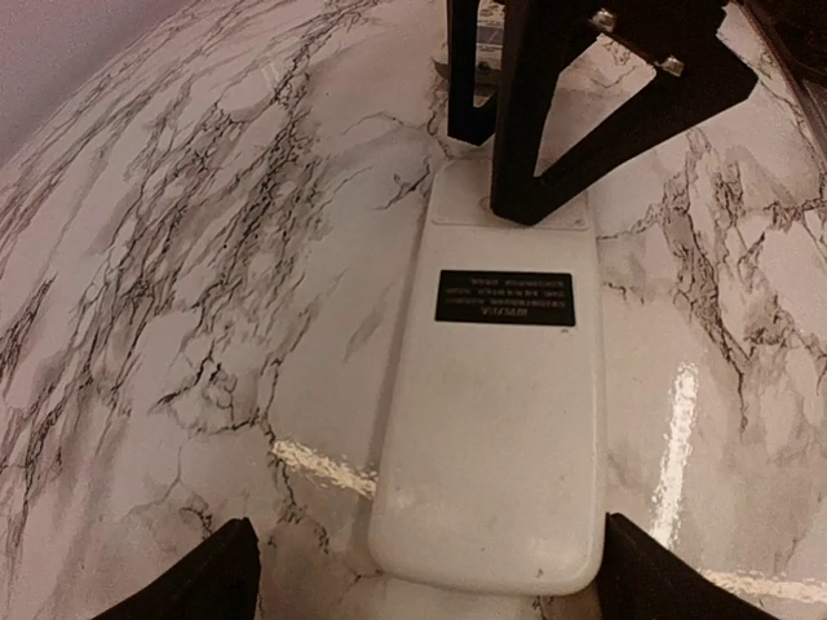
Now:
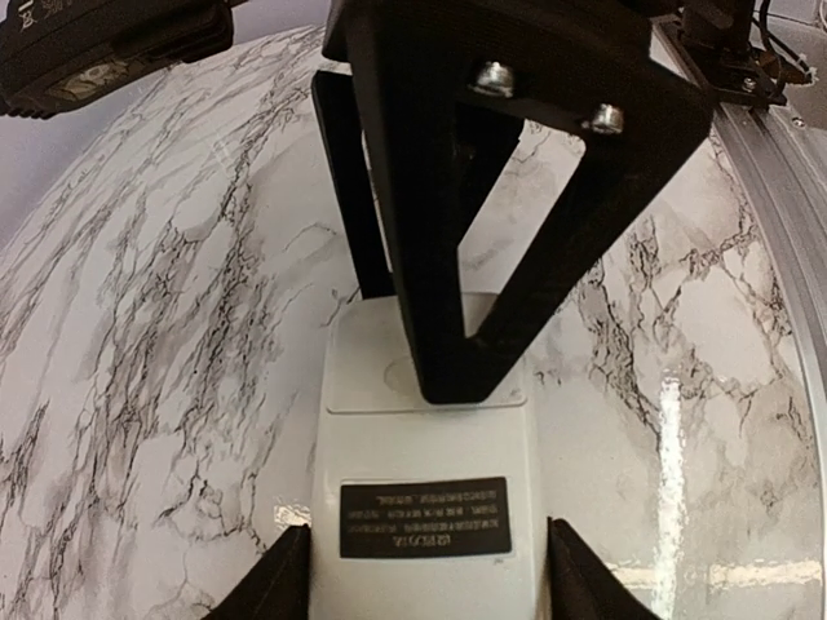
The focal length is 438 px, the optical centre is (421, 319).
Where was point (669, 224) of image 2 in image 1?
[754, 173]
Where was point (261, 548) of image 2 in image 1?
[276, 448]
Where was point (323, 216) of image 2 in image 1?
[390, 106]
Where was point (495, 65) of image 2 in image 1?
moved
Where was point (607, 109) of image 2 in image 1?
moved
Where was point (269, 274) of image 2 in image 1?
[323, 154]
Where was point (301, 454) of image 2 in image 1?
[340, 341]
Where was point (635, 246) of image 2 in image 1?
[720, 184]
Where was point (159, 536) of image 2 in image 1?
[154, 425]
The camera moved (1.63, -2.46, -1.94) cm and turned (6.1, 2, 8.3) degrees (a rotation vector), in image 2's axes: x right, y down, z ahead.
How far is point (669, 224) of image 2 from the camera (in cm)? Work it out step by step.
Same point in image 1: (754, 173)
Lens distortion: too large to triangulate
Estimated depth ≈ 18.2 cm
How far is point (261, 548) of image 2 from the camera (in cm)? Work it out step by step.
Same point in image 1: (276, 448)
Lens distortion: too large to triangulate
Estimated depth ≈ 13.5 cm
